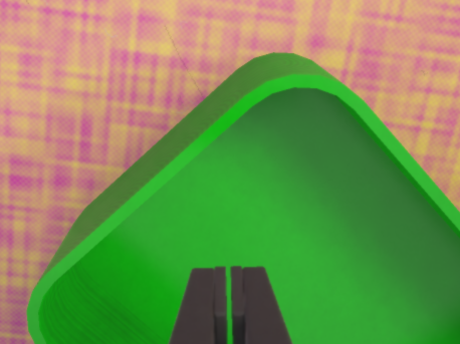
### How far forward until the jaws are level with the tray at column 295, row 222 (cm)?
9.4 cm.

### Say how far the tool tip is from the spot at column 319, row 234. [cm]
11.1 cm.

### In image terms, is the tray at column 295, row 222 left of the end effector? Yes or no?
No.

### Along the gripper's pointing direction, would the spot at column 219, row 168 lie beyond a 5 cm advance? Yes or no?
Yes.

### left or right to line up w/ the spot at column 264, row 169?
Right.

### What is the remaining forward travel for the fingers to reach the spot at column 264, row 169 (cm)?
9.4 cm.

